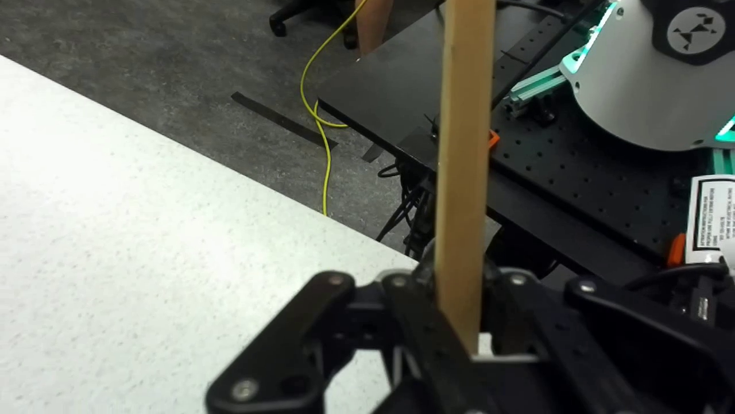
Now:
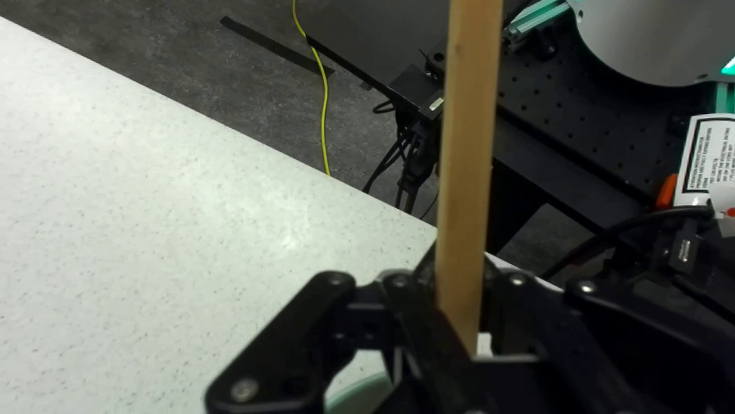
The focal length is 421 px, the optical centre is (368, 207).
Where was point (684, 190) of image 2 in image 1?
[695, 247]
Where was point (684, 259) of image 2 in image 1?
[704, 317]
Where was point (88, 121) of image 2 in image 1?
[105, 165]
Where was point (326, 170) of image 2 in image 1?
hidden
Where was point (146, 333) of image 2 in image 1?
[141, 381]
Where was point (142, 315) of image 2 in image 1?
[138, 361]
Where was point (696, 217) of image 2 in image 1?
[710, 276]
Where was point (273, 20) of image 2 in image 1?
[281, 97]
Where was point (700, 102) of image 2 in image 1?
[699, 167]
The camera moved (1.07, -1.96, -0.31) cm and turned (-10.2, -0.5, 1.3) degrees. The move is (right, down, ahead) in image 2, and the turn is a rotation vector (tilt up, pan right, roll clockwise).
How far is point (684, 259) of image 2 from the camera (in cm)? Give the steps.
Same point in image 1: (704, 317)
Lens distortion: small
Without the rotation = (704, 317) rotated by (10.2, 0.5, -1.3) degrees = (702, 233)
Parallax in y = 233 − 259 = -26 px
Pixels from centre = 233 − 207 = 26 px
Depth = (focal length × move down − pixels from centre × move ahead) / parallax = (421 × (-1.96) − 26 × (-0.31)) / (-26) = (-825.16 − (-8.06)) / (-26) = -817.1 / (-26) = 31.4 cm
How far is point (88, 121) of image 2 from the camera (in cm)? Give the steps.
Same point in image 1: (105, 165)
Lens distortion: small
Without the rotation = (105, 165) rotated by (10.2, 0.5, -1.3) degrees = (100, 94)
Parallax in y = 94 − 121 = -27 px
Pixels from centre = 94 − 207 = -113 px
Depth = (focal length × move down − pixels from centre × move ahead) / parallax = (421 × (-1.96) − (-113) × (-0.31)) / (-27) = (-825.16 − 35.03) / (-27) = -860.19 / (-27) = 31.9 cm
